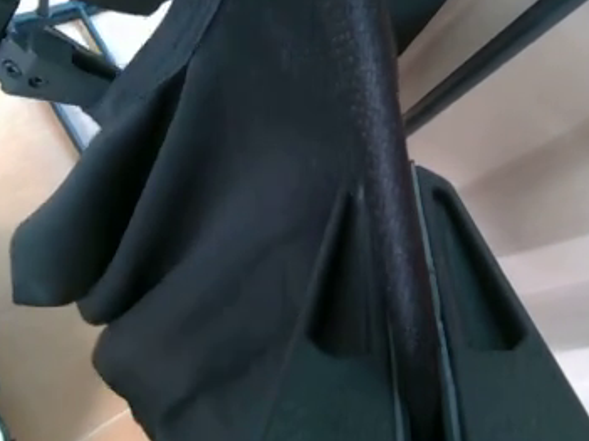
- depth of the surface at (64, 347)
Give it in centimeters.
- It's roughly 114cm from the lens.
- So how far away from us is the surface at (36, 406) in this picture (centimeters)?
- It's roughly 110cm from the lens.
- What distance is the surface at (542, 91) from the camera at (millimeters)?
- It's about 644mm away.
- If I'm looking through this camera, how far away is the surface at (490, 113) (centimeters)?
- Around 72cm.
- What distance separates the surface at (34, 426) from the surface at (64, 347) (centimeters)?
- Estimated: 15cm.
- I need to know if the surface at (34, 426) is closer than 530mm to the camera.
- No
